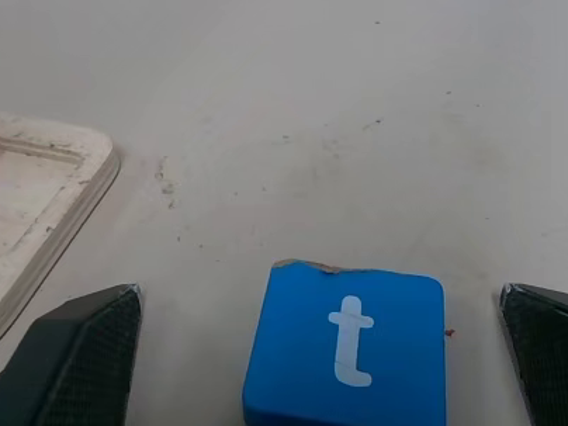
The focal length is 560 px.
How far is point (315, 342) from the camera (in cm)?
8.9
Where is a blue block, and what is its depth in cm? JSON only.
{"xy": [347, 362], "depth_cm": 8.7}
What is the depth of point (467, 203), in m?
0.122
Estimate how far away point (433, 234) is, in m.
0.116
